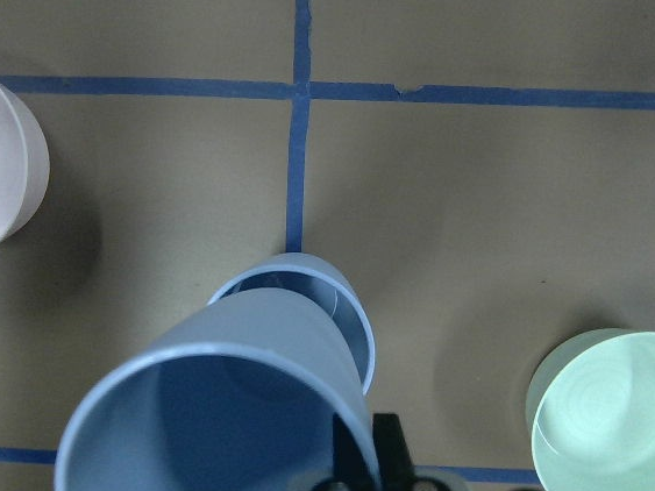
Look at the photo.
**Find the real distance, not the image one, between point <239, 82> and point <158, 197>.
a) 0.055 m
b) 0.129 m
c) 0.197 m
d) 0.084 m**
d

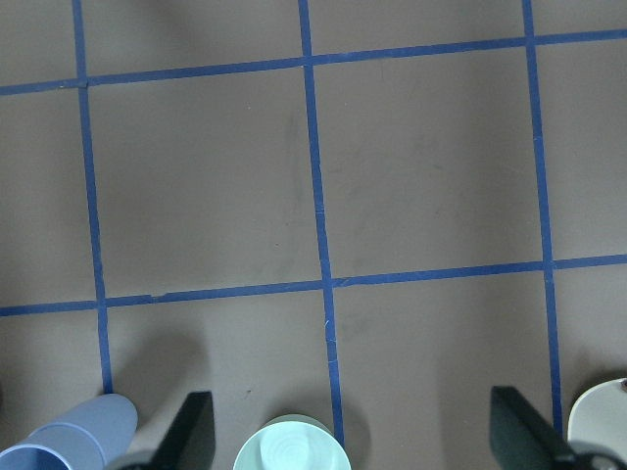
**Find the real distance, not the image one, between point <525, 402> and point <6, 423>.
a) 0.394 m
b) 0.274 m
c) 0.812 m
d) 0.565 m**
d

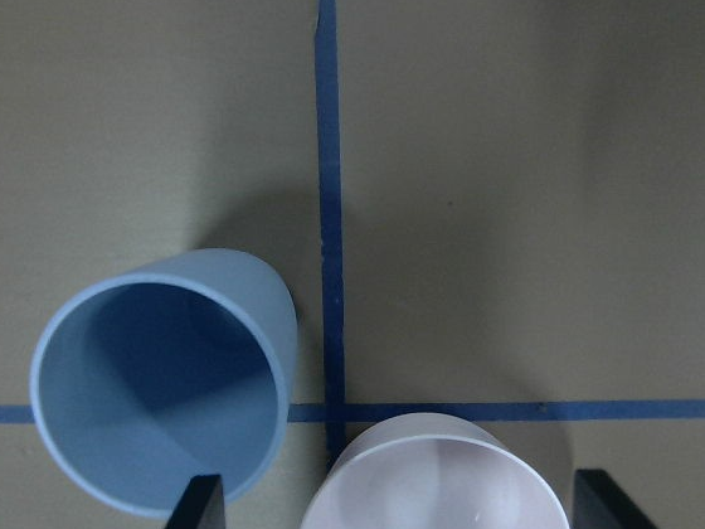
**Find the real distance, not the image one, between point <533, 515> and point <448, 14>.
a) 0.226 m
b) 0.721 m
c) 0.404 m**
a

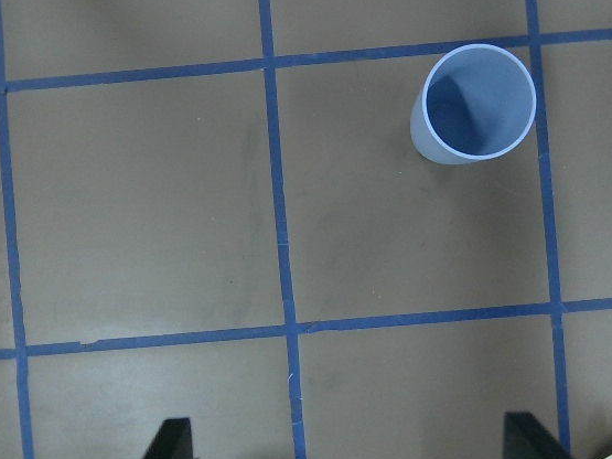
**Find the real distance, not the image one, between point <530, 134> and point <311, 424>.
a) 0.323 m
b) 0.495 m
c) 0.211 m**
a

